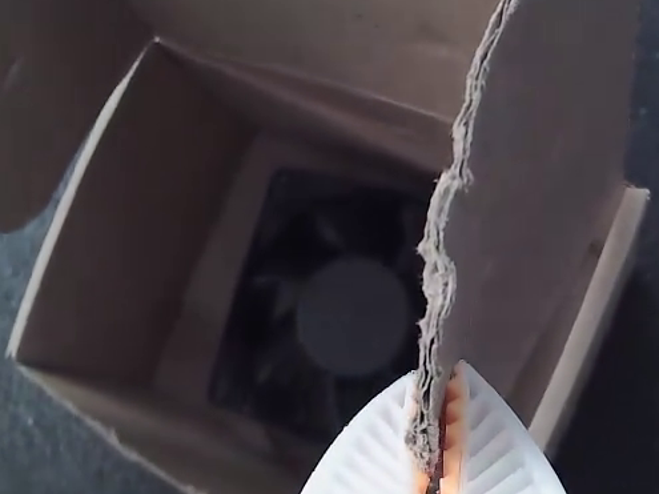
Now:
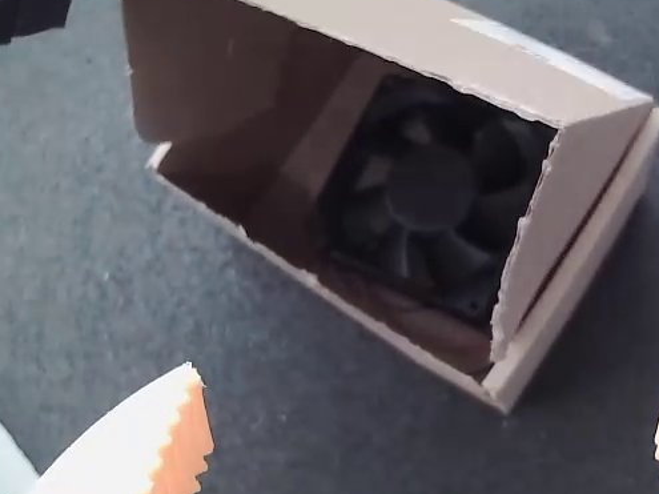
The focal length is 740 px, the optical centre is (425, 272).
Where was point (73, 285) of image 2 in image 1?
[2, 430]
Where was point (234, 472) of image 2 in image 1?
out of view
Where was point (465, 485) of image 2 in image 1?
out of view
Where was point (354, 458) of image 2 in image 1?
out of view
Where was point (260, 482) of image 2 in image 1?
out of view
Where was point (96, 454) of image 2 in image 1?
on the gripper
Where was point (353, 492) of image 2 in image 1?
out of view
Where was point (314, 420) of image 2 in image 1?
out of view
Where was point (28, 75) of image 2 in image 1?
out of view
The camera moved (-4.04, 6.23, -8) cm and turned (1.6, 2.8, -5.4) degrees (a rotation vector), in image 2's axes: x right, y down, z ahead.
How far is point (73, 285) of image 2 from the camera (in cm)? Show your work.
Match in image 1: (2, 430)
Lens distortion: too large to triangulate
Estimated depth: about 38.2 cm
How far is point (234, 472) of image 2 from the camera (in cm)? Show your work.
Match in image 1: out of view, so can't triangulate
Estimated depth: about 33.9 cm
